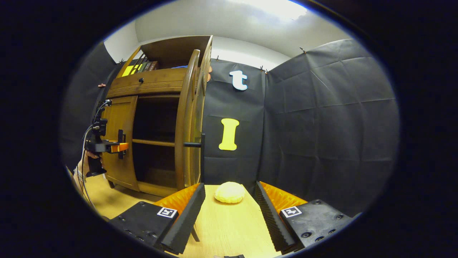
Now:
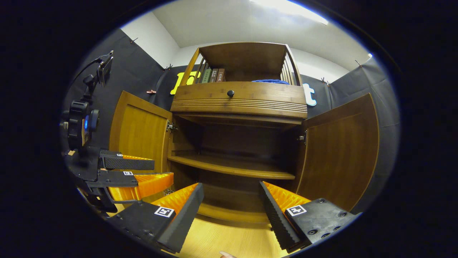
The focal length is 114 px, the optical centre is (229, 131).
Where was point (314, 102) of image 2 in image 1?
[244, 87]
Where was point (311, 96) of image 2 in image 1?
[242, 81]
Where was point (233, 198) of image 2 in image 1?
[161, 176]
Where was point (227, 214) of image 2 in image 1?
[151, 188]
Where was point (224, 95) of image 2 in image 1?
[137, 82]
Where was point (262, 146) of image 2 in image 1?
hidden
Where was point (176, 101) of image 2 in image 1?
[110, 90]
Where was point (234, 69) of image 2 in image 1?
[167, 60]
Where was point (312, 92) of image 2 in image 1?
[244, 78]
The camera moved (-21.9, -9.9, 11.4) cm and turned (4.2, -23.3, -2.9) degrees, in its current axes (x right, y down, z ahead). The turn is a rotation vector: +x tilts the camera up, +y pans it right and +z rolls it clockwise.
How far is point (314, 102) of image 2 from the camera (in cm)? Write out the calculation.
Same point in image 1: (244, 87)
Lens distortion: too large to triangulate
Depth by eye ~ 86.1 cm
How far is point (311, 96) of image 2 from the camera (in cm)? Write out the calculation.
Same point in image 1: (242, 81)
Lens distortion: too large to triangulate
Depth by eye ~ 87.6 cm
